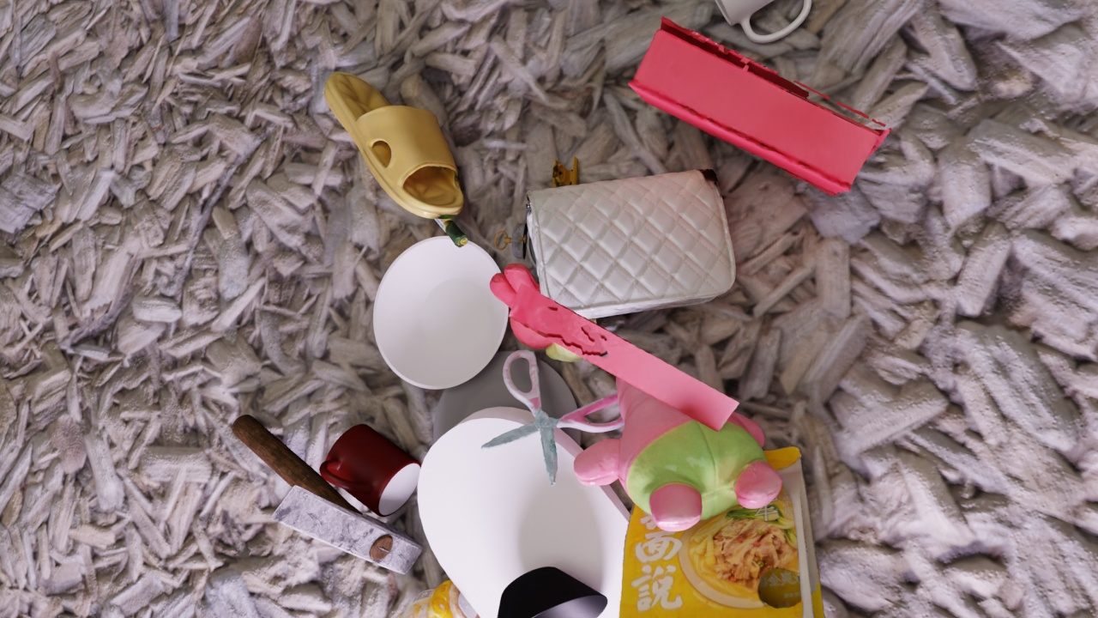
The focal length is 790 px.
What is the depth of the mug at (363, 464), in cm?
87.9
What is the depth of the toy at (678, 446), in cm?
72.9
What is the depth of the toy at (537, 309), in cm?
83.1
